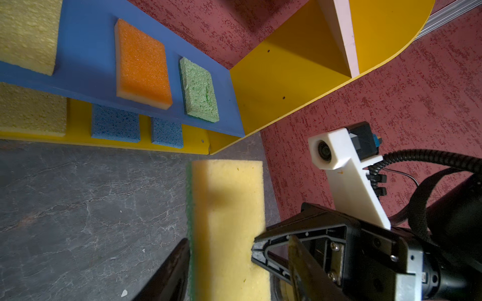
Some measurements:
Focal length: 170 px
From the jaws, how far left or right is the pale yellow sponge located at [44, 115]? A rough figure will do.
0.29m to the left.
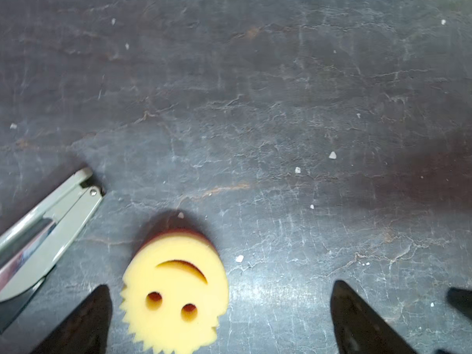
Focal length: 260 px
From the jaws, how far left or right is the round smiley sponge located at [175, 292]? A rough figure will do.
0.04m to the left.
